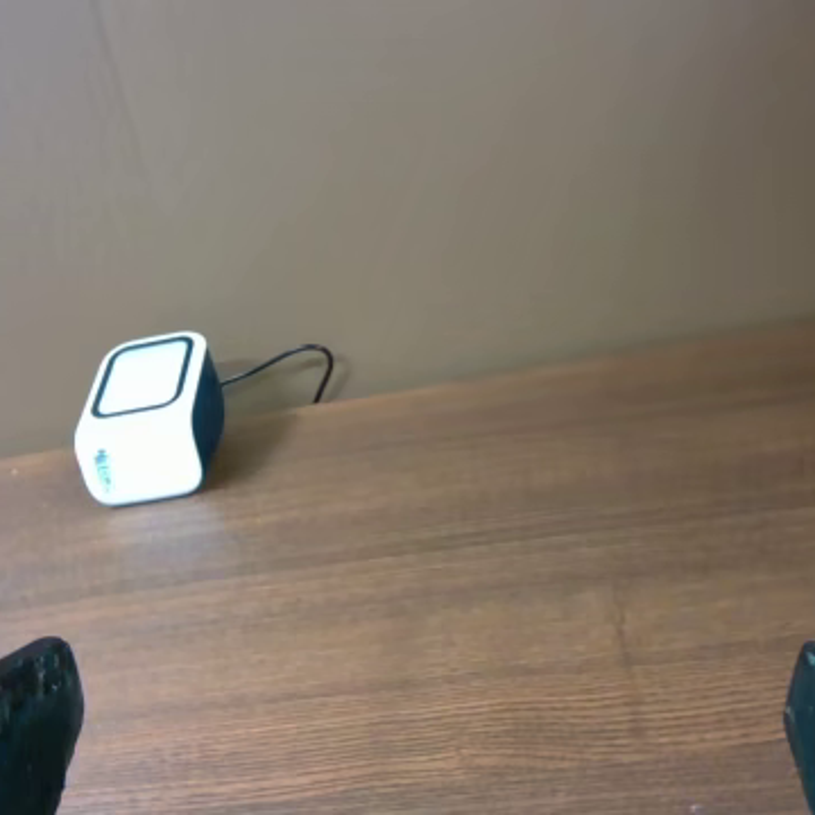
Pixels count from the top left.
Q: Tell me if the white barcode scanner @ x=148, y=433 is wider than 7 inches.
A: nope
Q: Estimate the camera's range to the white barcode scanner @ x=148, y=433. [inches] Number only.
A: 20.5
